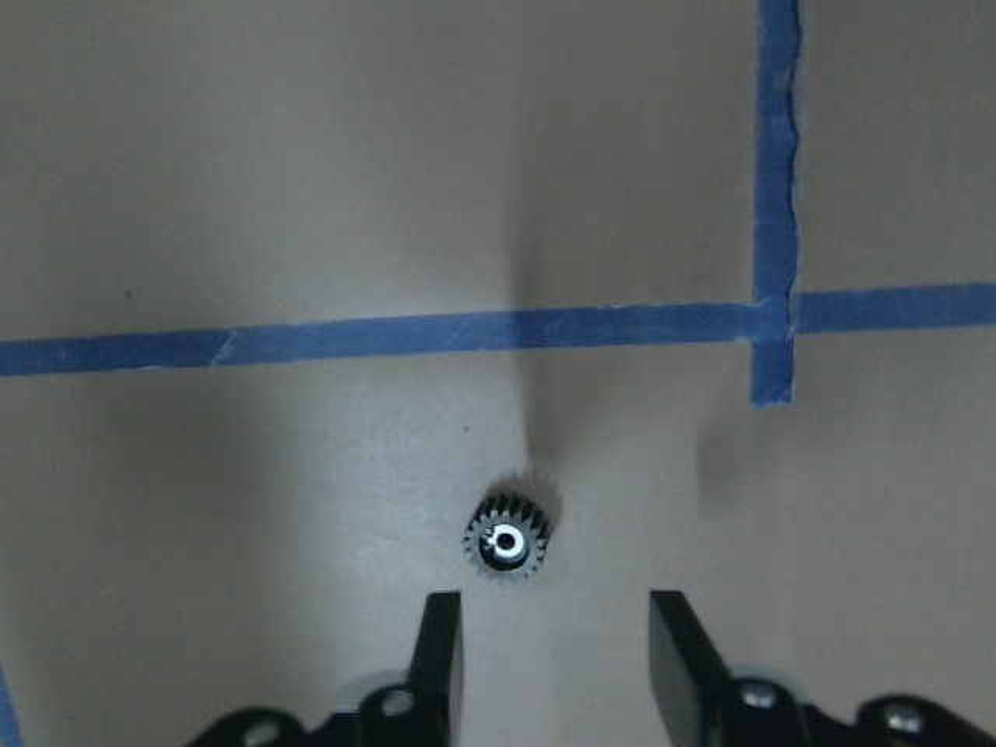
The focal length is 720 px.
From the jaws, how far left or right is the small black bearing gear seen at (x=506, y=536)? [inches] 0.4 in left
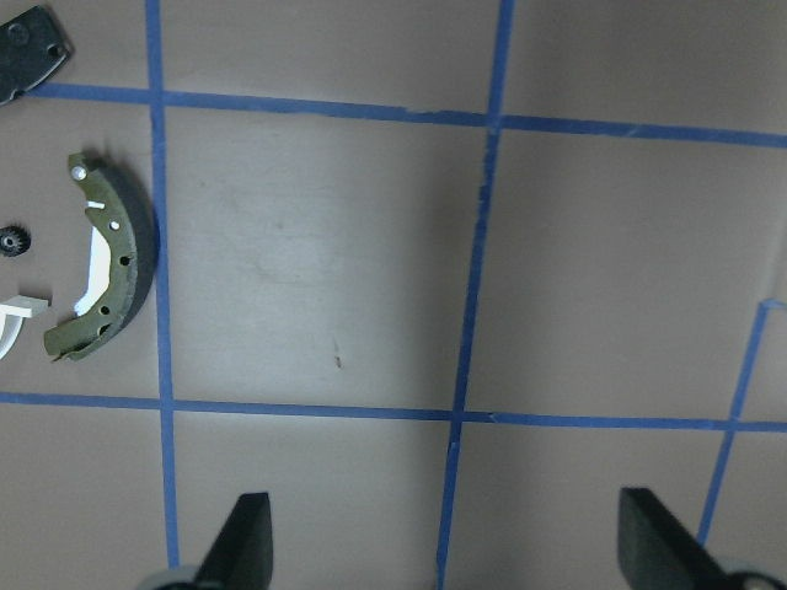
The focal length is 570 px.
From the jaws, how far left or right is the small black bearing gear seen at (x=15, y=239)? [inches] 11.8 in left
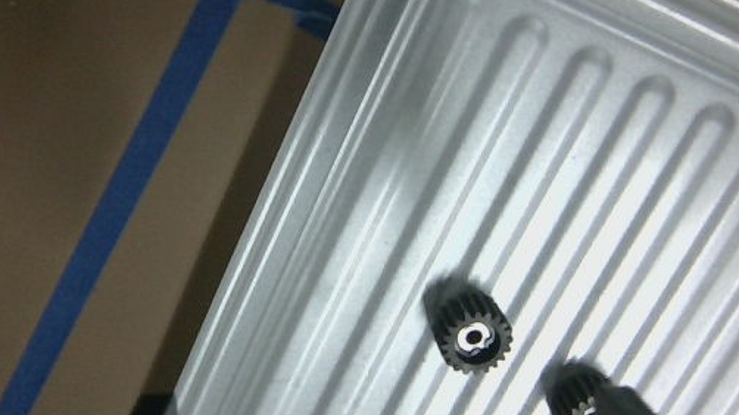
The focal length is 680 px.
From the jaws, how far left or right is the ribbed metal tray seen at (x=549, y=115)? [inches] 1.9 in right
